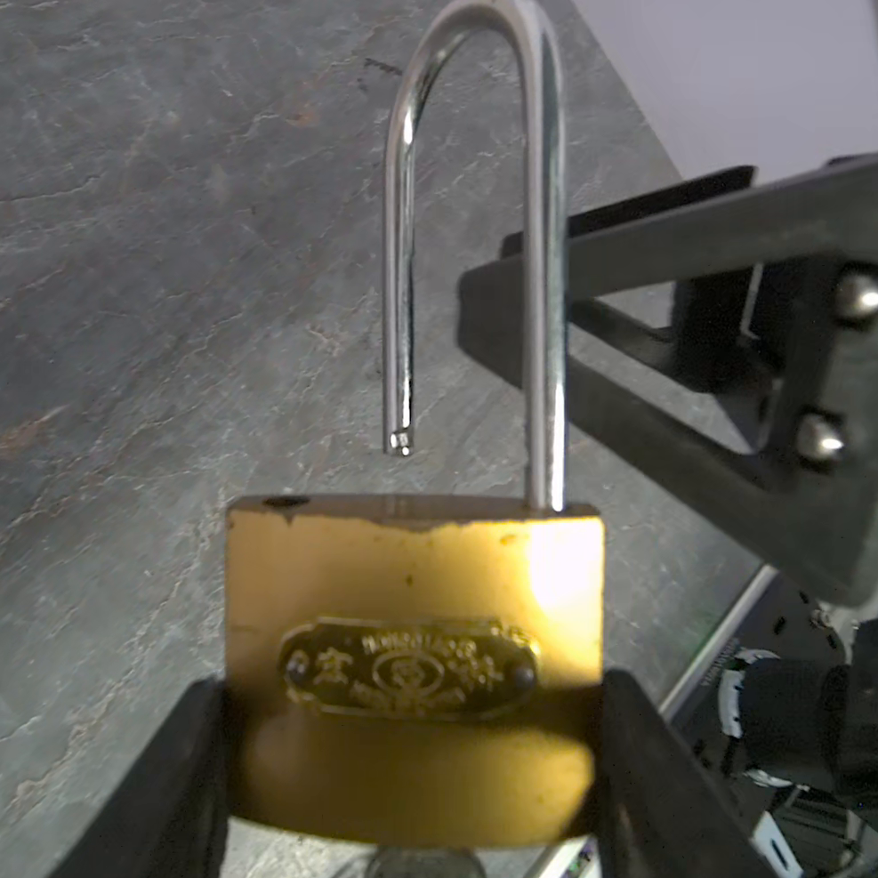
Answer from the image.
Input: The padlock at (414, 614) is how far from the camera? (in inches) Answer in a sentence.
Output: The padlock at (414, 614) sits 3.3 inches from the camera.
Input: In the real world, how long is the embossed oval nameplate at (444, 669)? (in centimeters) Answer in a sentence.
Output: The longest visible dimension of the embossed oval nameplate at (444, 669) is 3.6 centimeters.
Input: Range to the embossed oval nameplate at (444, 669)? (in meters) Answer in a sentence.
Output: The embossed oval nameplate at (444, 669) lies at roughly 0.083 meters from the camera.
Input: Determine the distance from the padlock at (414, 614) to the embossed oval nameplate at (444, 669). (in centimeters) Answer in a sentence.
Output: The 3D distance between the padlock at (414, 614) and the embossed oval nameplate at (444, 669) comes to 0.8 centimeters.
